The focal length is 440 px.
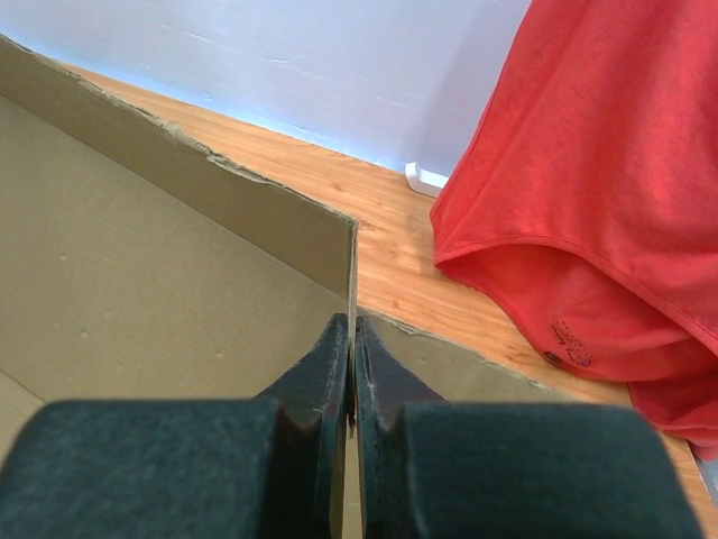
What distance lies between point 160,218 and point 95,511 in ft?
0.676

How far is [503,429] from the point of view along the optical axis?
0.106 ft

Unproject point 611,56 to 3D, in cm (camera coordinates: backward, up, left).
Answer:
(-31.9, 15.5, -18.9)

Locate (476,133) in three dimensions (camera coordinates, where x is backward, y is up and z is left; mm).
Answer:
(-410, 126, -114)

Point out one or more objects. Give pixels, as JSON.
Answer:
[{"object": "raised side wall", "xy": [224, 191]}]

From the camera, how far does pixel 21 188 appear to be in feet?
0.773

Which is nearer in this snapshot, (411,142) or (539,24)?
(539,24)

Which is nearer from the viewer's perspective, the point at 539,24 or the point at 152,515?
the point at 152,515

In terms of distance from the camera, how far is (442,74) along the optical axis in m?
0.559

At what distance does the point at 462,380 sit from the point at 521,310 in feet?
0.977

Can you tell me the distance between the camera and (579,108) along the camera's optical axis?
0.343 m

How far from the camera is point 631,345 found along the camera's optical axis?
367mm

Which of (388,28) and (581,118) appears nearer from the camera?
(581,118)

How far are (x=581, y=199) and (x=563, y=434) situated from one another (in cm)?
38.3

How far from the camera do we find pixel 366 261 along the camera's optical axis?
0.480 meters

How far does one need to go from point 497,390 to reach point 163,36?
2.048 feet

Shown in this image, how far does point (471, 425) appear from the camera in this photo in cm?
3.3

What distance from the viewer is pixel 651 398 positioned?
1.387ft
